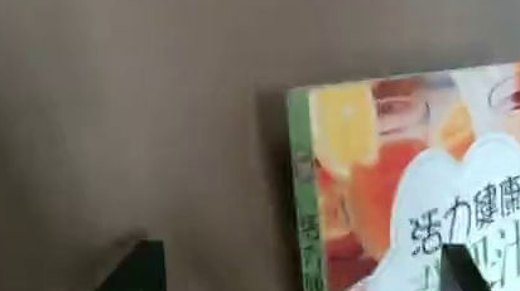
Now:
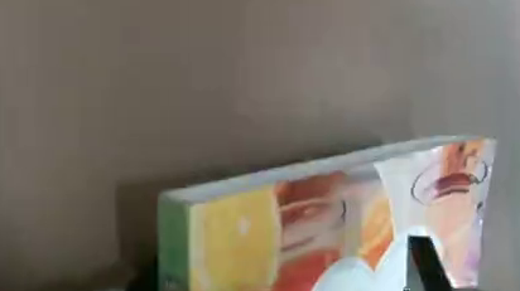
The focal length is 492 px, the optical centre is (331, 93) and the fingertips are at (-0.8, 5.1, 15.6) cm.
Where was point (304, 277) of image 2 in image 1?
[399, 158]
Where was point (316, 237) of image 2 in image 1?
[405, 128]
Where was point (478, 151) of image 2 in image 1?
out of view
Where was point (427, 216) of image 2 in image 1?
[506, 125]
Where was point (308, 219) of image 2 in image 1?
[398, 113]
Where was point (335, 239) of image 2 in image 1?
[421, 132]
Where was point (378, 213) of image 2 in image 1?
[457, 116]
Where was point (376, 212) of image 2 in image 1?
[456, 115]
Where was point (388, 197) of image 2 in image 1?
[465, 103]
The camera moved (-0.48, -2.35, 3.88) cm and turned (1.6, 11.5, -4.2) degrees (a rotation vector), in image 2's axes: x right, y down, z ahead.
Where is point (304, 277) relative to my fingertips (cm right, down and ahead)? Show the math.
In image 1: (399, 158)
Lens distortion: small
With the camera's turn undone = (399, 158) rotated by (-1.6, -11.5, 4.2) degrees = (295, 173)
Shift in y = 173 - 277 = -104 px
Pixels from centre = 173 - 93 = 80 px
Depth = (focal length · move down - pixels from centre · move ahead) / shift = (492 · (-2.35) - 80 · 3.88) / (-104) = (-1156.2 - 310.4) / (-104) = -1466.6 / (-104) = 14.1 cm
Right of the camera = (x - centre x) · depth / focal length = (304 - 331) · 14.1 / 492 = -0.8 cm
Down from the camera = (y - centre y) · depth / focal length = (277 - 93) · 14.1 / 492 = 5.3 cm
Offset = (right, down, depth) - fingertips = (-0.8, 5.3, 14.1) - (-0.8, 5.1, 15.6) = (0.0, 0.2, -1.5) cm
Between the fingers? yes
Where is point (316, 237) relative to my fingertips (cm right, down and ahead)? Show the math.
In image 1: (405, 128)
Lens distortion: small
With the camera's turn undone = (405, 128) rotated by (-1.6, -11.5, 4.2) degrees = (303, 143)
Shift in y = 143 - 237 = -94 px
Pixels from centre = 143 - 93 = 50 px
Depth = (focal length · move down - pixels from centre · move ahead) / shift = (492 · (-2.35) - 50 · 3.88) / (-94) = (-1156.2 - 194) / (-94) = -1350.2 / (-94) = 14.4 cm
Right of the camera = (x - centre x) · depth / focal length = (316 - 331) · 14.4 / 492 = -0.4 cm
Down from the camera = (y - centre y) · depth / focal length = (237 - 93) · 14.4 / 492 = 4.2 cm
Offset = (right, down, depth) - fingertips = (-0.4, 4.2, 14.4) - (-0.8, 5.1, 15.6) = (0.4, -0.9, -1.2) cm
Between the fingers? yes
